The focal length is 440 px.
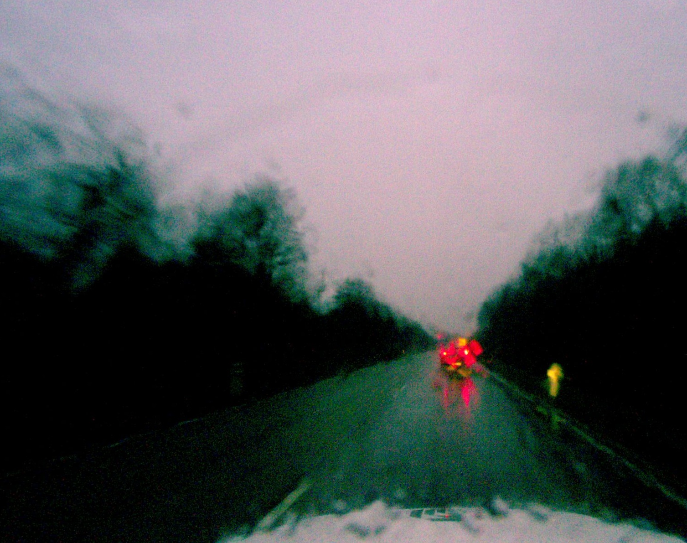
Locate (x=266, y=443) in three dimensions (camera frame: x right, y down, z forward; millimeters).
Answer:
(-1206, 2661, 7016)

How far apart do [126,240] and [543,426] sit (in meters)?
15.6

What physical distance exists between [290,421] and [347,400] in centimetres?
341

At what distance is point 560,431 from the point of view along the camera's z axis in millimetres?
11202

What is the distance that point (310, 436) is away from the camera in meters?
7.32

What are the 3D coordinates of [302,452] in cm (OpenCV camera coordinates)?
(-60, 254, 624)

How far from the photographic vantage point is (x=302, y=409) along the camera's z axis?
10.8m

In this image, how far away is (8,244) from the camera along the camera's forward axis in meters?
12.9

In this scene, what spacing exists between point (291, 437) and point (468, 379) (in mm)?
16022

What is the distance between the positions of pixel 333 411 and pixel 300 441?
3269 mm

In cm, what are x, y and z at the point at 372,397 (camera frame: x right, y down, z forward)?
(81, 360, 1261)

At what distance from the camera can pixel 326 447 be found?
664 cm

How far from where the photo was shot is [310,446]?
6639 mm

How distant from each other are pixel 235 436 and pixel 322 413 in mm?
2601

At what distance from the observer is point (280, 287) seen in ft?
95.3

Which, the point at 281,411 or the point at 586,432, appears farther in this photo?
the point at 281,411

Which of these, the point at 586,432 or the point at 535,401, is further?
the point at 535,401

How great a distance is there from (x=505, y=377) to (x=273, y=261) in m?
23.2

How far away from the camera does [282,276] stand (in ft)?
108

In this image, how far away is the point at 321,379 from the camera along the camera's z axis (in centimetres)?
1969
